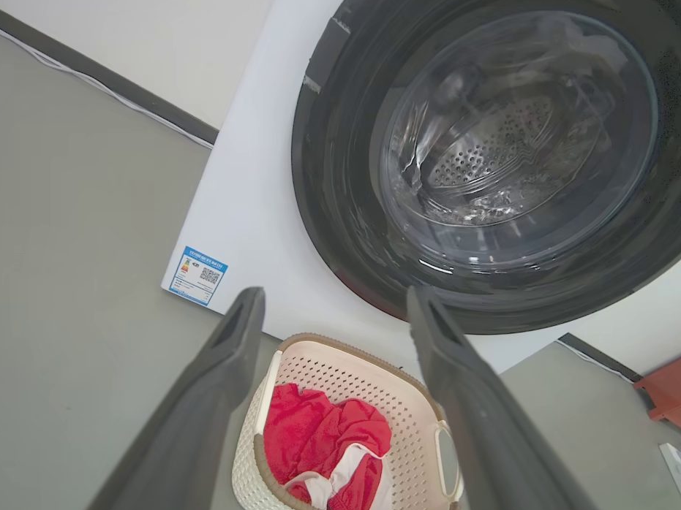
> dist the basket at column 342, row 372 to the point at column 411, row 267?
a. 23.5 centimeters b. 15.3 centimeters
a
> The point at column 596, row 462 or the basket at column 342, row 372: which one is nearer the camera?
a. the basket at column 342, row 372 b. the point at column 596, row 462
a
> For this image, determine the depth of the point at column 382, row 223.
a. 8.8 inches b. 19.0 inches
b
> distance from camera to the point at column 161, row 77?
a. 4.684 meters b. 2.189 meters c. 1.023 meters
c
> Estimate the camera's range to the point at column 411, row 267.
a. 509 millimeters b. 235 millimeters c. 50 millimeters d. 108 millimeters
a
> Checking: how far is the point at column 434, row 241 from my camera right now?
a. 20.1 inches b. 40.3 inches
a
